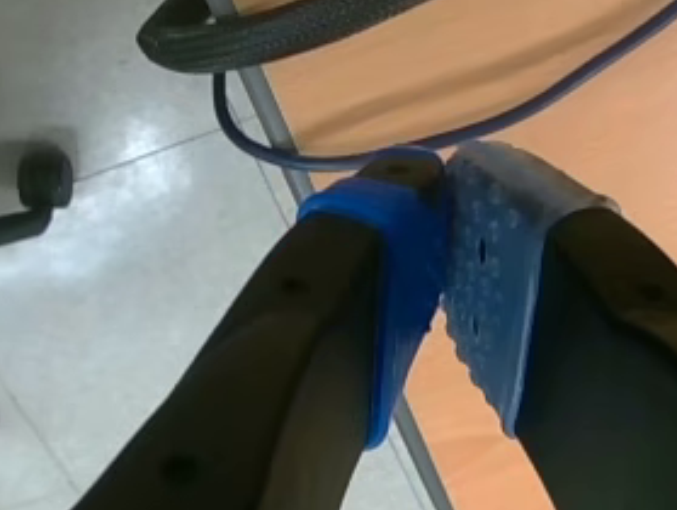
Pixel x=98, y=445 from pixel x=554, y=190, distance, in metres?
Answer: 1.389 metres or so.
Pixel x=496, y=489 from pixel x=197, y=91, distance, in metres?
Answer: 0.785 metres or so.
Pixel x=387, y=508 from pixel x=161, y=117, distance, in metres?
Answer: 0.720 metres or so.
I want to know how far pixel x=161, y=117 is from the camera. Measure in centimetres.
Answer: 112.8 centimetres from the camera.
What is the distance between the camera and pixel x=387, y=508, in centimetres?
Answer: I'd estimate 150.1 centimetres.
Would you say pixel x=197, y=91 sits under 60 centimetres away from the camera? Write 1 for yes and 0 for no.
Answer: 0
